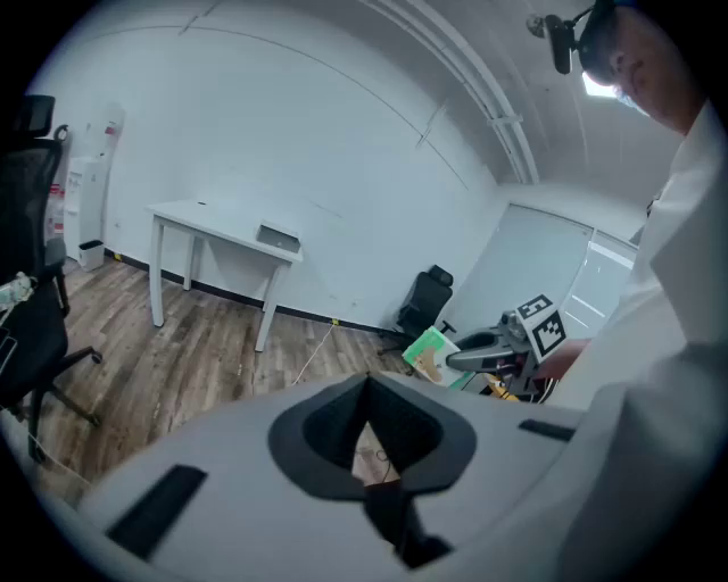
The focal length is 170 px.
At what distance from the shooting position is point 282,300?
1.514 m

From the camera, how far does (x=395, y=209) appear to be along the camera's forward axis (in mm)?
1507

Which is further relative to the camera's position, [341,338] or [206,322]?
[341,338]

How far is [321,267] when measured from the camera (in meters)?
1.516

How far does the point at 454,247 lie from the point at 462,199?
1.950ft

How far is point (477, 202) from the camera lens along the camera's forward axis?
1831 millimetres

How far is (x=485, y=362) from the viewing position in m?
0.219

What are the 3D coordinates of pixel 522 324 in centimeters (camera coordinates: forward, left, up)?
(20.9, -24.7, -5.5)

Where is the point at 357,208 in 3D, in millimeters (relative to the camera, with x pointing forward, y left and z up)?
(1384, 58, 693)

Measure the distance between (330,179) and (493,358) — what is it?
1451mm

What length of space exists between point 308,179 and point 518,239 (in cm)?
222.0

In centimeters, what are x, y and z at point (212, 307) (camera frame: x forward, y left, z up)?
(110.3, 121.8, -14.5)

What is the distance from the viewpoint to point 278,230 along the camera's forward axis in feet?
2.983

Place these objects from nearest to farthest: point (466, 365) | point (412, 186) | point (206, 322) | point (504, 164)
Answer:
point (466, 365)
point (206, 322)
point (412, 186)
point (504, 164)

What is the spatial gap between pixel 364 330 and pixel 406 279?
0.806 m

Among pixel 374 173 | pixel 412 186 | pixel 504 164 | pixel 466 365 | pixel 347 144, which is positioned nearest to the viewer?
pixel 466 365

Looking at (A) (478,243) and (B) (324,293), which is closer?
(B) (324,293)

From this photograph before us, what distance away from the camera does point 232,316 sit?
3.836 feet

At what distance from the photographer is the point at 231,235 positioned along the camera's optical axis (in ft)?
2.170

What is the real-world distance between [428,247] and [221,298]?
214.2cm

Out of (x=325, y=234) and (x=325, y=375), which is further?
(x=325, y=234)

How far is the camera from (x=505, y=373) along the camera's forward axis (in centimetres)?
22.3

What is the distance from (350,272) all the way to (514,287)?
5.657 feet
